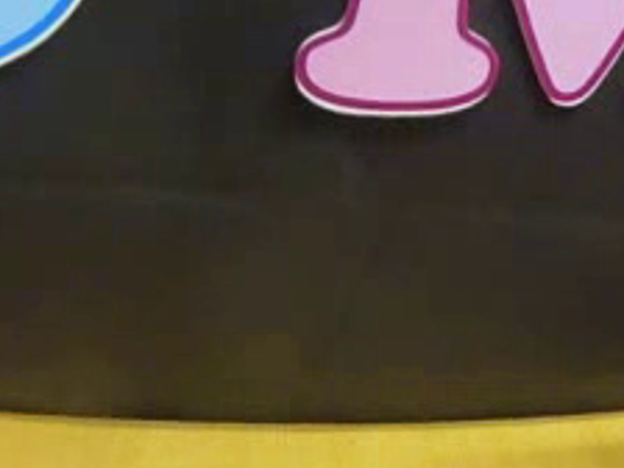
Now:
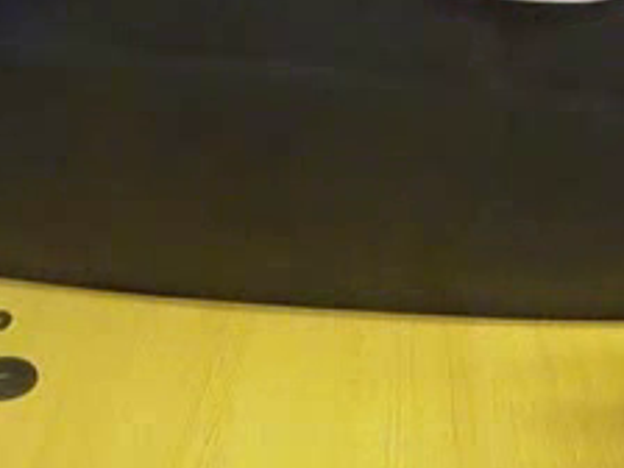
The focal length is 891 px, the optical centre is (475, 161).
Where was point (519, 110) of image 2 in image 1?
[380, 219]
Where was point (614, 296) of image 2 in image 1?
[494, 394]
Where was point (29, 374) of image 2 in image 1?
out of view
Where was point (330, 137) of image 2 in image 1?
[193, 255]
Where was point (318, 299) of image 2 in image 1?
[198, 412]
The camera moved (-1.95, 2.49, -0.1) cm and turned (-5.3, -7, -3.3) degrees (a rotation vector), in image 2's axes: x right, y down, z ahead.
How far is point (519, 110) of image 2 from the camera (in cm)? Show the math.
In image 1: (380, 219)
Lens distortion: too large to triangulate
Depth by eye ~ 55.8 cm
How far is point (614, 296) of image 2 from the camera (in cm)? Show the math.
In image 1: (494, 394)
Lens distortion: too large to triangulate
Depth by eye ~ 65.2 cm
